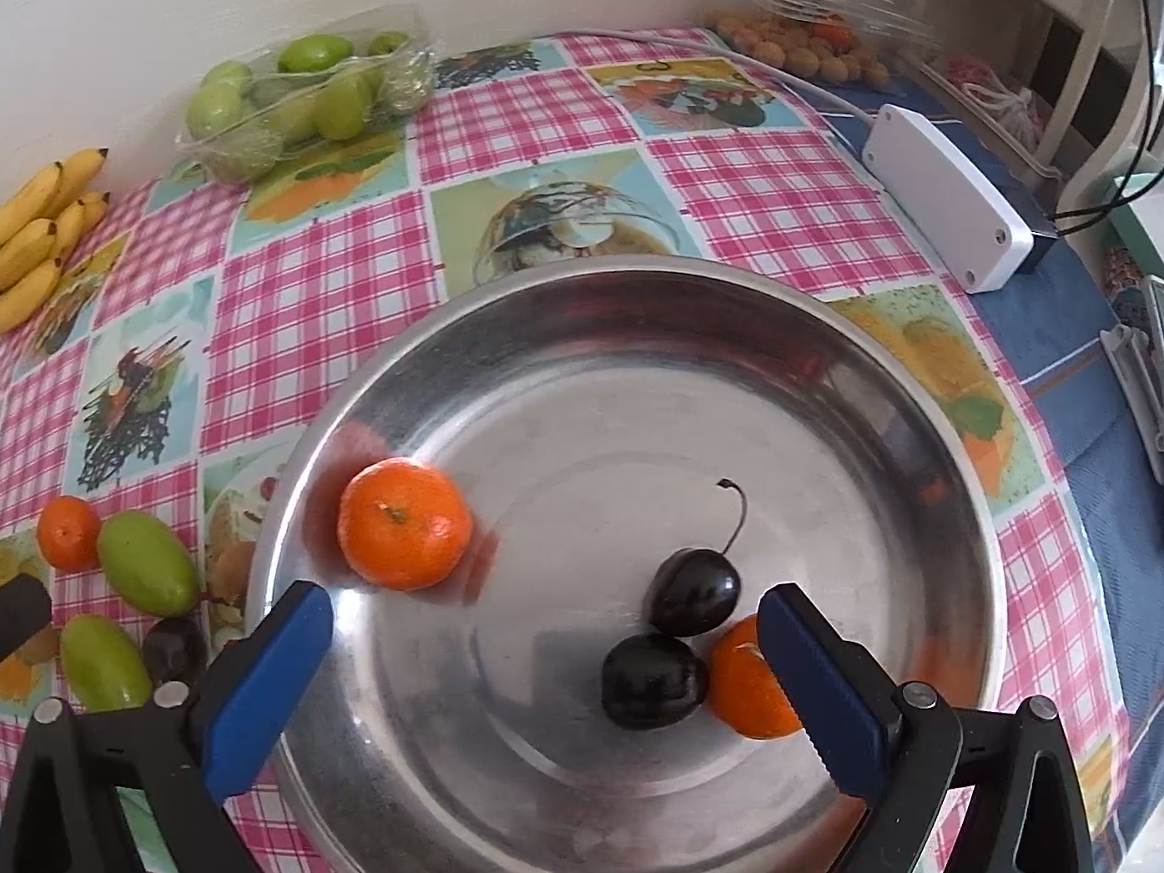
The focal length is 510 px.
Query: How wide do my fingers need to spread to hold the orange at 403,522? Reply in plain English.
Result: The width across the orange at 403,522 works out to 4.0 centimetres.
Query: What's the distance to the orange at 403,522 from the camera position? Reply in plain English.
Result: The distance between the lens and the orange at 403,522 is 13.7 centimetres.
